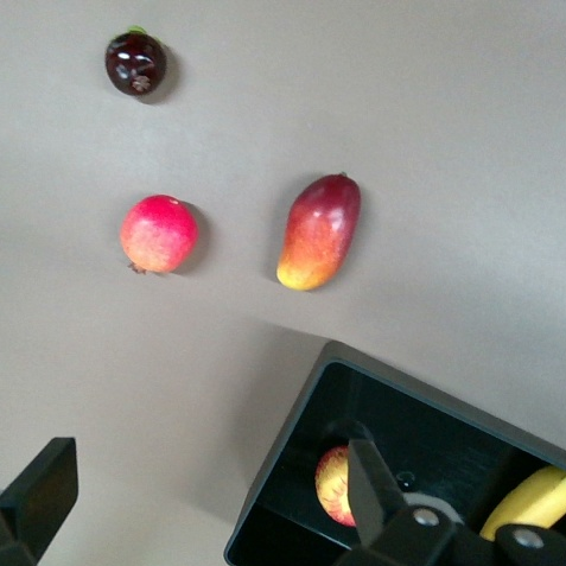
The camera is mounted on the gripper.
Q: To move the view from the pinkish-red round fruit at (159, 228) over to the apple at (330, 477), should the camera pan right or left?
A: Right.
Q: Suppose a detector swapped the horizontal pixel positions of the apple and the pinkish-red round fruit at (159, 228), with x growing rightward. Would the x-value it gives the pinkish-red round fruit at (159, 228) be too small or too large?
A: Too large.
